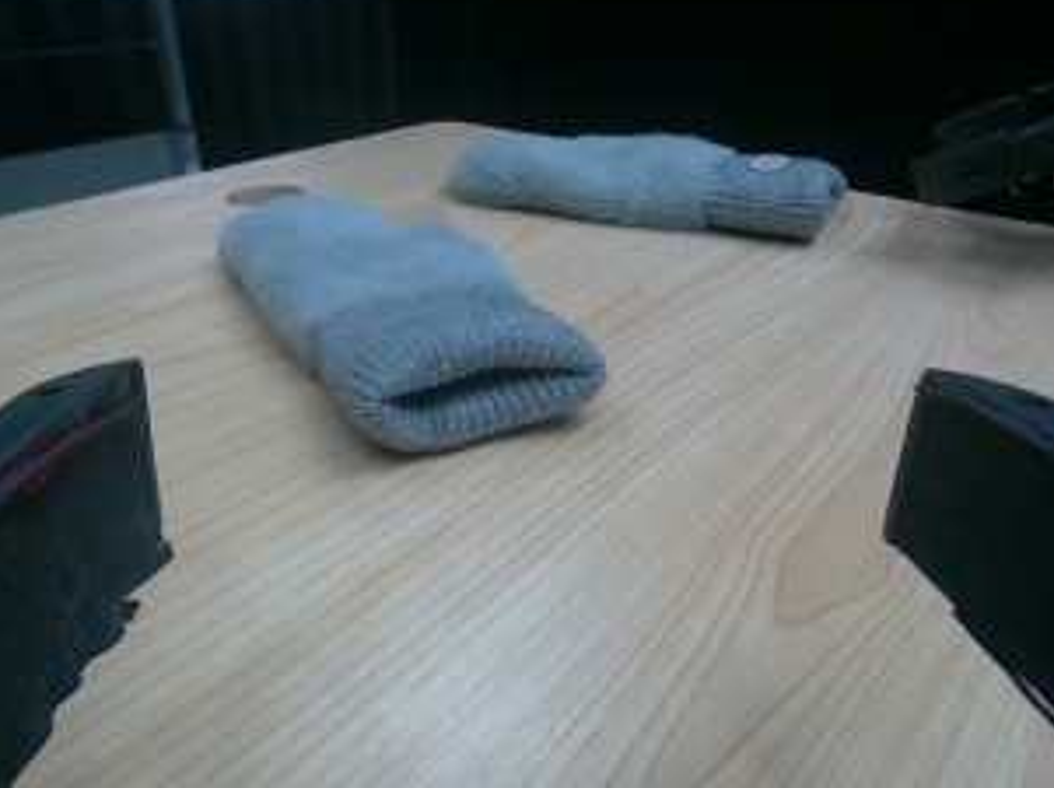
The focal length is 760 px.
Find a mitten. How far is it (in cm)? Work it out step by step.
Pixel: (667, 183)
Opposite edges: (461, 160), (834, 199)
Apparent size = √((834 − 461)² + (199 − 160)²) = 375 px
True size ≈ 20.5 cm
Distance = focal length × true size / apparent size = 760 × 20.5 / 375 = 41.5 cm
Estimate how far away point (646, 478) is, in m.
0.220
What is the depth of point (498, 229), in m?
0.422
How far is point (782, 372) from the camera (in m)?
0.275
